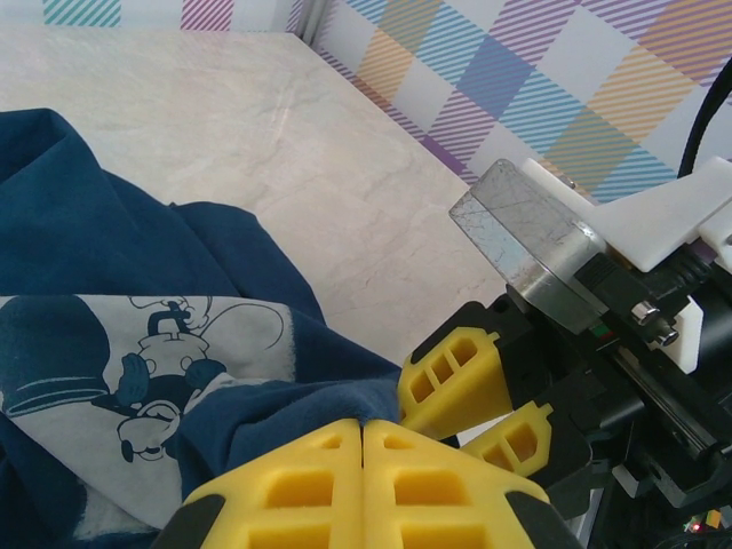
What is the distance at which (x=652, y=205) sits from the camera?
0.333 feet

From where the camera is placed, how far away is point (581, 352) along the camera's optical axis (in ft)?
0.49

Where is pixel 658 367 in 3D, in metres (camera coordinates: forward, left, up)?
(0.140, -0.094, -0.029)

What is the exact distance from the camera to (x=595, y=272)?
105 millimetres

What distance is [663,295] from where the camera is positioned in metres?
0.11

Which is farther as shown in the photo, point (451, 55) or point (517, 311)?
point (451, 55)

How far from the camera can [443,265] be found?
0.51 meters

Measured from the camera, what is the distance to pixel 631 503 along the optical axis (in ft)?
1.27

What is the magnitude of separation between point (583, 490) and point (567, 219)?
96mm

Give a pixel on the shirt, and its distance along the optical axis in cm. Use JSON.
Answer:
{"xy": [103, 240], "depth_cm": 29.1}

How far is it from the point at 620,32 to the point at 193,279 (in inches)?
23.18

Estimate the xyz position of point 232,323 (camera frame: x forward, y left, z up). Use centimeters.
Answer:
(29.0, 8.2, -3.0)

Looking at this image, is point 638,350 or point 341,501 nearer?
point 341,501

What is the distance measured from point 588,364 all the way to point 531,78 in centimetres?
60.3

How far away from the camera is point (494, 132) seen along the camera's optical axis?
69.3cm

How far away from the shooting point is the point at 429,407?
177 millimetres

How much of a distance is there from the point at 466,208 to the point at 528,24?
61.5cm

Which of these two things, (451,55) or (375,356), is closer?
(375,356)
